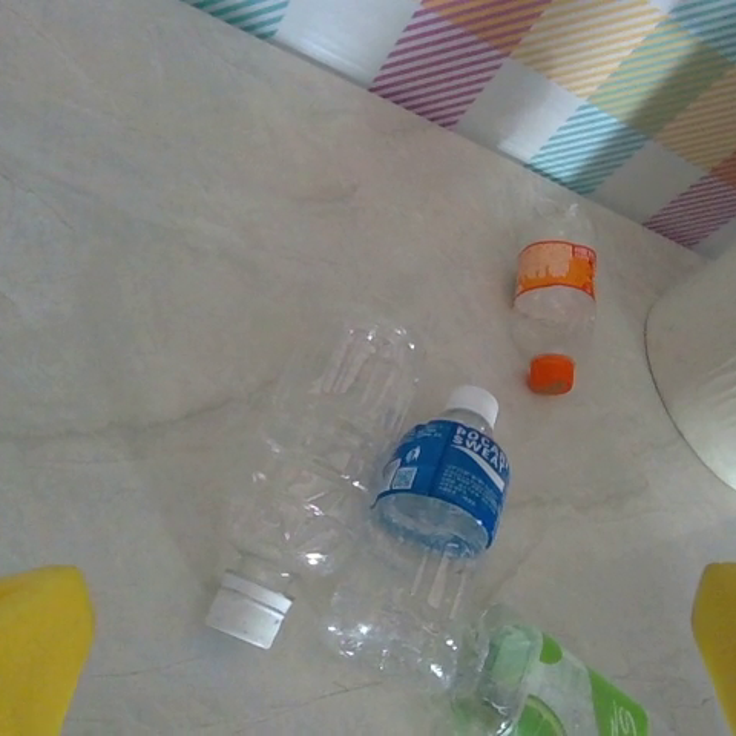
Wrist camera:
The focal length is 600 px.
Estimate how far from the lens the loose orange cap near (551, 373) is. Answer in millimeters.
~421 millimeters.
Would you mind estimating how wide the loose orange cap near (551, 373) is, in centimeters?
~3.1 centimeters.
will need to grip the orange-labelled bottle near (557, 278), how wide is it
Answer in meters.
~0.056 meters.
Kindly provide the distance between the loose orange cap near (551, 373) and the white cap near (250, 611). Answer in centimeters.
~26.3 centimeters.
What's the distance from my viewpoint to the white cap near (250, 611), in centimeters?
~24.5 centimeters.
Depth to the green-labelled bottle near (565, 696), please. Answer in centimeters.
~27.0 centimeters.
